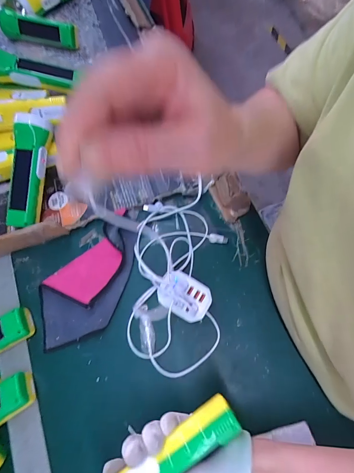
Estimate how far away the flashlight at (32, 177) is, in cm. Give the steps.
Endpoints: (34, 113), (25, 227)
Physical span ≈ 17.4 cm
Span in the image = √((34 − 25)² + (227 − 113)²) = 114 px
Focal length ≈ 270 px
Distance = focal length × physical span ÷ span in the image = 270 × 17.4 ÷ 114 = 41.2 cm
